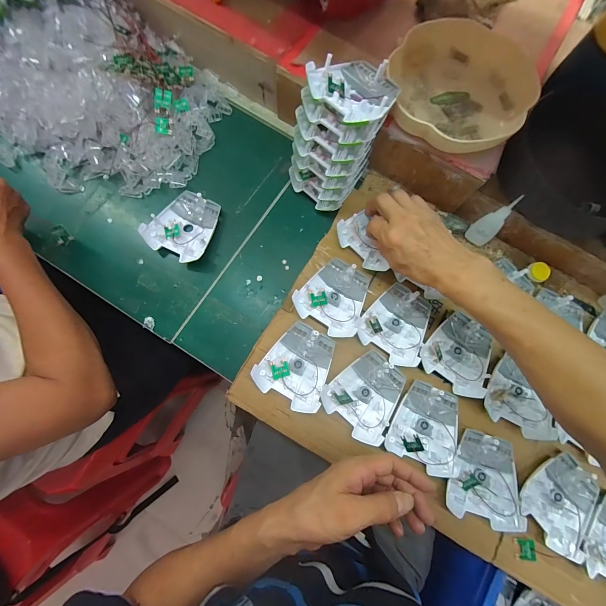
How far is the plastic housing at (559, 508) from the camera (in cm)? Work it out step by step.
Edges: (568, 453), (568, 560)
Physical span: about 14.4 cm
Span in pixels = 560 - 453 = 107 px
Focal length: about 270 px
Distance from the camera = focal length * physical span / span in pixels = 270 * 14.4 / 107 = 36.3 cm
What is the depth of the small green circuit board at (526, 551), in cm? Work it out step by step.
Edges: (526, 538), (526, 561)
Physical span: about 3.1 cm
Span in pixels = 561 - 538 = 23 px
Distance from the camera = focal length * physical span / span in pixels = 270 * 3.1 / 23 = 36.4 cm
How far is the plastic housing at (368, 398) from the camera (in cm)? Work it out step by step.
Edges: (324, 386), (382, 442)
Physical span: about 11.4 cm
Span in pixels = sqrt((382 - 324)^2 + (442 - 386)^2) = 81 px
Distance from the camera = focal length * physical span / span in pixels = 270 * 11.4 / 81 = 38.0 cm
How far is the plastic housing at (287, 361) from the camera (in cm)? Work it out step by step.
Edges: (306, 324), (264, 393)
Physical span: about 11.4 cm
Span in pixels = sqrt((306 - 264)^2 + (393 - 324)^2) = 81 px
Distance from the camera = focal length * physical span / span in pixels = 270 * 11.4 / 81 = 38.0 cm
